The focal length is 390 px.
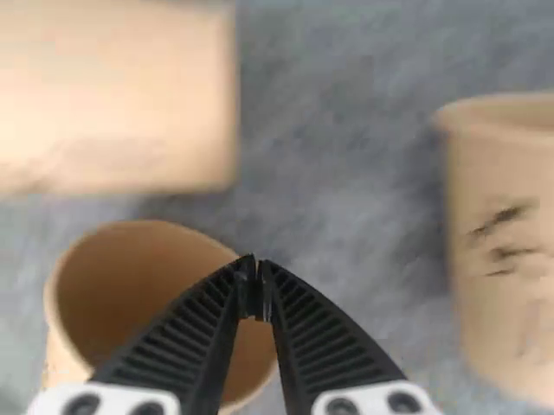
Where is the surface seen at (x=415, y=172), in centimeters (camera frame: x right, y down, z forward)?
(5.1, -1.4, 15.4)

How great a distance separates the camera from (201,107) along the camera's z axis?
9.7 cm

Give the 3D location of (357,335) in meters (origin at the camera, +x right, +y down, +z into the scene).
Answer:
(0.017, 0.030, 0.092)

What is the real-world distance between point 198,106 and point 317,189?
2.77 inches

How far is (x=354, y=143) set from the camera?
5.94 inches

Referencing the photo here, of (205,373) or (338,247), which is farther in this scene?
(338,247)

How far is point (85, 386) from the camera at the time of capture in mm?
74

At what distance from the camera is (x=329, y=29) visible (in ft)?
0.464

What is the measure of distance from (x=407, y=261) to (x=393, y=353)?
0.144 feet

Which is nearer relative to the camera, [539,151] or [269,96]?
[539,151]

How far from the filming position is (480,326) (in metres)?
0.127

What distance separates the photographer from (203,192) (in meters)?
0.156

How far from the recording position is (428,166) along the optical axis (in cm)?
15.3

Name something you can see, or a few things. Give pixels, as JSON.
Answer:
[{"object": "open cup", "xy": [131, 277]}]

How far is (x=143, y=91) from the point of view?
0.308ft

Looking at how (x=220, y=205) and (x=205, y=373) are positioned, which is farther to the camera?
(x=220, y=205)

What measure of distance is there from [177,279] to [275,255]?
0.042m

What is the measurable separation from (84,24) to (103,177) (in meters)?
0.036
